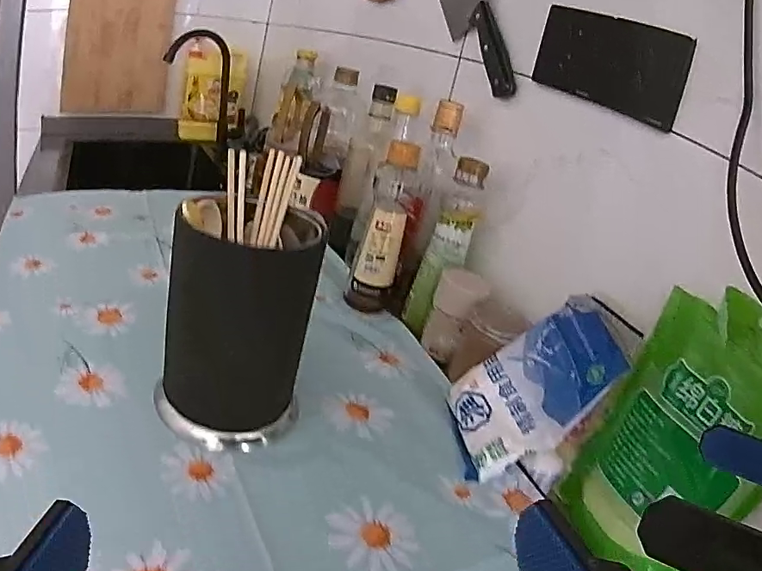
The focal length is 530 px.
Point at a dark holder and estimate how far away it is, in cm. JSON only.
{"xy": [239, 310], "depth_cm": 33.9}
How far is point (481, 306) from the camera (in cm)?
49.6
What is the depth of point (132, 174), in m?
1.16
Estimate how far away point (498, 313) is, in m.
0.49
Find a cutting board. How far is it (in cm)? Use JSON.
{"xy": [120, 27], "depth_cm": 100.3}
